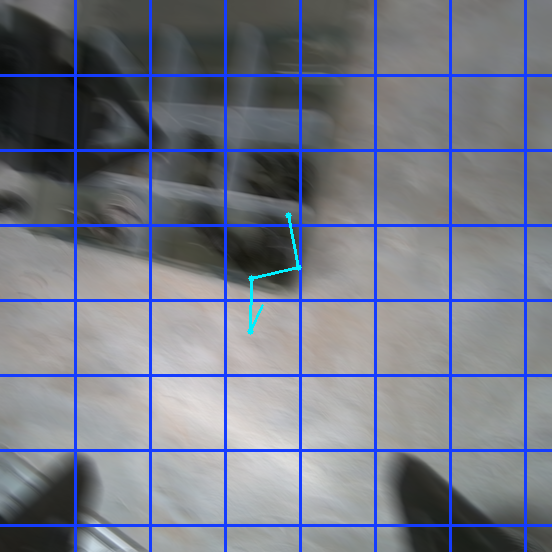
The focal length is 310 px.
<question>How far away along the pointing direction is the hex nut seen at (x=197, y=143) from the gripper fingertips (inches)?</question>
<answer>Roughly 10.9 in ahead of the tips.</answer>
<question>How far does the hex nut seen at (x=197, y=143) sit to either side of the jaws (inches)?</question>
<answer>1.6 in left, approximately.</answer>
